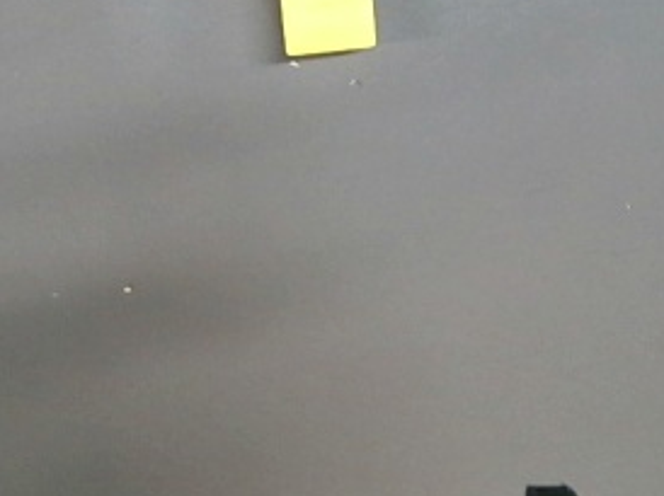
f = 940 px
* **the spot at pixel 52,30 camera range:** 53.9cm.
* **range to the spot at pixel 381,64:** 55.3cm.
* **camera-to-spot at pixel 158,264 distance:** 57.7cm.
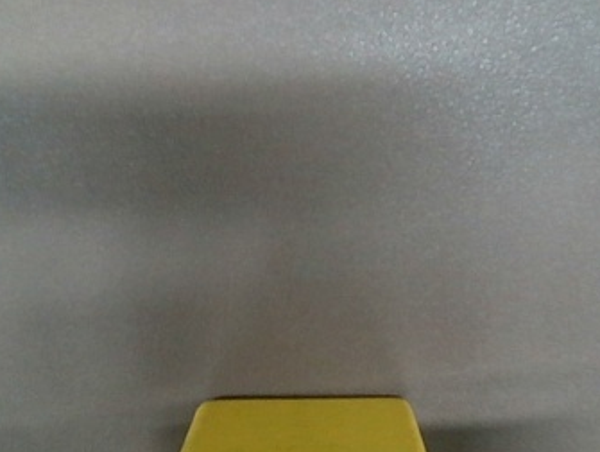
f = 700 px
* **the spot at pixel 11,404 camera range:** 16.3cm.
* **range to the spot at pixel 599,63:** 14.5cm.
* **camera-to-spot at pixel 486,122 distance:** 14.8cm.
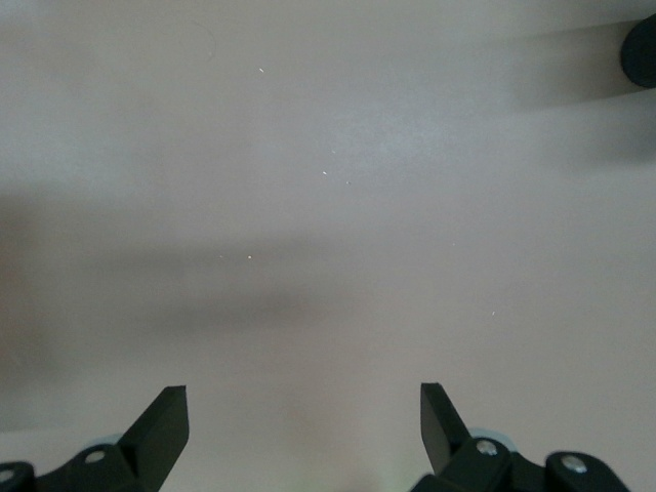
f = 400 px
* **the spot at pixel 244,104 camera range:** 57.7cm.
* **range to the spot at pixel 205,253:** 61.4cm.
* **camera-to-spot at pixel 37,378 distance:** 65.3cm.
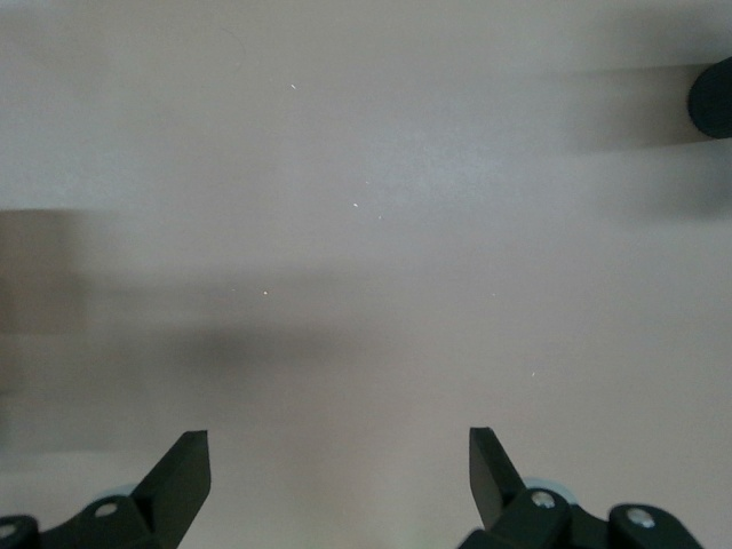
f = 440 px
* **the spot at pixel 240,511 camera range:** 65.6cm.
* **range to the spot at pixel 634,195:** 58.2cm.
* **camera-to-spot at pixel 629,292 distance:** 60.1cm.
